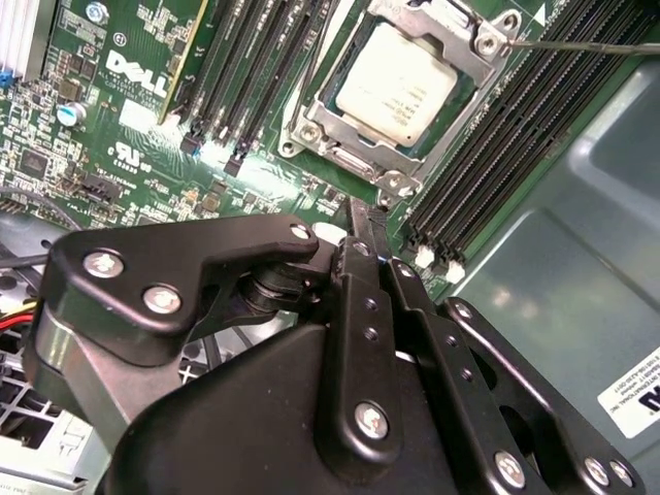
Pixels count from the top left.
Q: How much is the distance from pixel column 255, row 39 to pixel column 513, row 473 in m? Number only.
A: 0.171
Q: How much is the distance from pixel column 256, row 376 to pixel column 611, row 208 in m? Number only.
A: 0.165
Q: How much is the distance from pixel column 467, row 177 to pixel column 429, row 368 in m? Number only.
A: 0.136
Q: which one is more distant pixel column 513, row 473 or pixel column 617, row 413
A: pixel column 617, row 413
